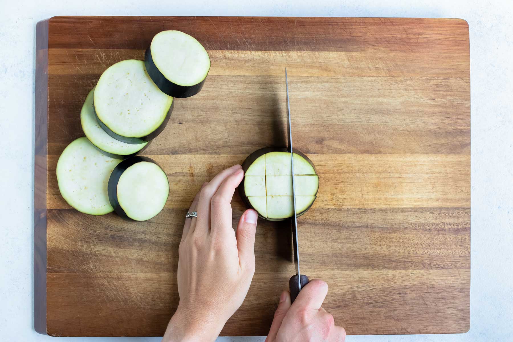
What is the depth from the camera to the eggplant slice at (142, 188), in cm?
76.8
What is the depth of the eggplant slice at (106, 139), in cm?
76.7
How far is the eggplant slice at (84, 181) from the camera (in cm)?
77.7
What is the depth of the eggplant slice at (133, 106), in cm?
75.5
